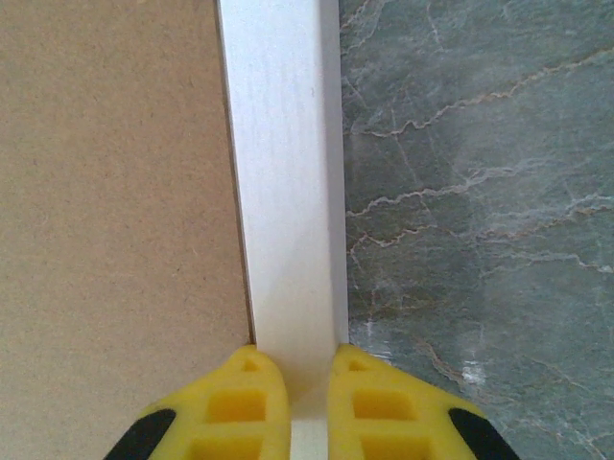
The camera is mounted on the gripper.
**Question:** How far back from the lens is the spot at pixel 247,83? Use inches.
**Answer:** 2.9 inches

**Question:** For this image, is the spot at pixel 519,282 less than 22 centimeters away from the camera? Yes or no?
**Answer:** yes

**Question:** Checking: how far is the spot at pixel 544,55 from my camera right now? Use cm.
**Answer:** 8.0 centimeters

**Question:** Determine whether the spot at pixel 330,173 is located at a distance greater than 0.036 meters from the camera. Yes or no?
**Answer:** yes

